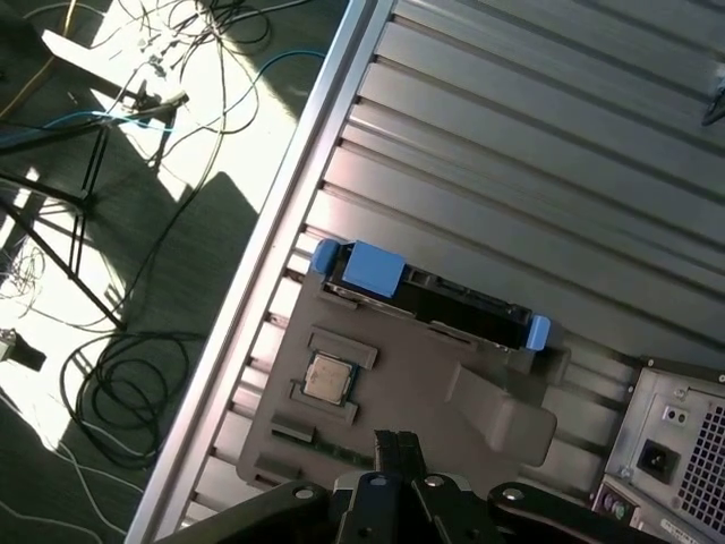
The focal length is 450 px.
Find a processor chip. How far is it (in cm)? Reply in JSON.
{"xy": [330, 380], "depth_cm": 35.3}
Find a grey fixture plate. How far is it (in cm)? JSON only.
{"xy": [419, 387], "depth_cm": 36.5}
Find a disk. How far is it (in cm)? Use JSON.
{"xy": [436, 297], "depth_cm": 22.1}
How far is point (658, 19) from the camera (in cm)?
39.2
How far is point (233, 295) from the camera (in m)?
0.375
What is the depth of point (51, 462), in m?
1.188
